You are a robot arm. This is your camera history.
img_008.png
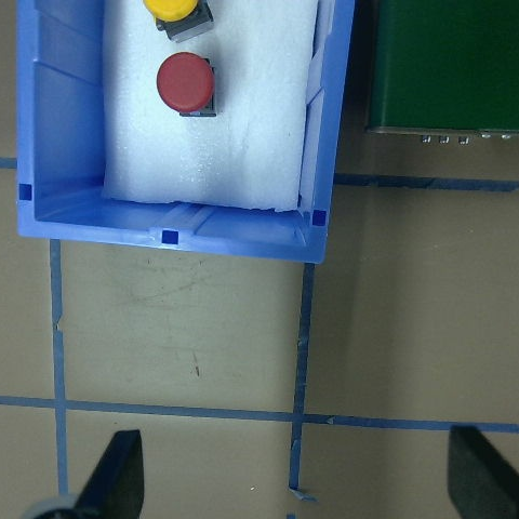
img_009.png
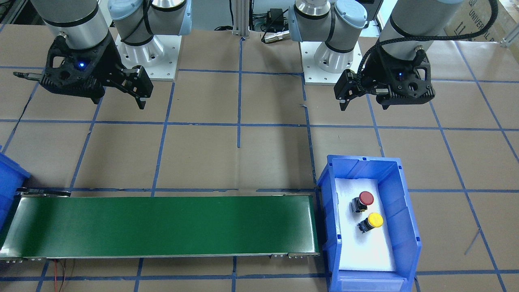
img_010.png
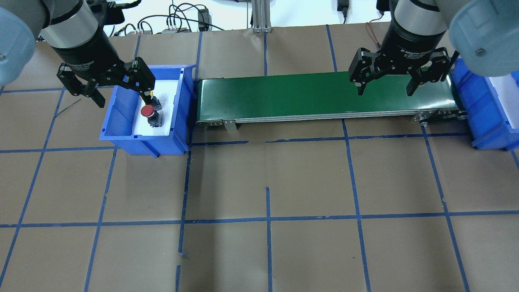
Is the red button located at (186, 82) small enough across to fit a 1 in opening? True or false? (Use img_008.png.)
false
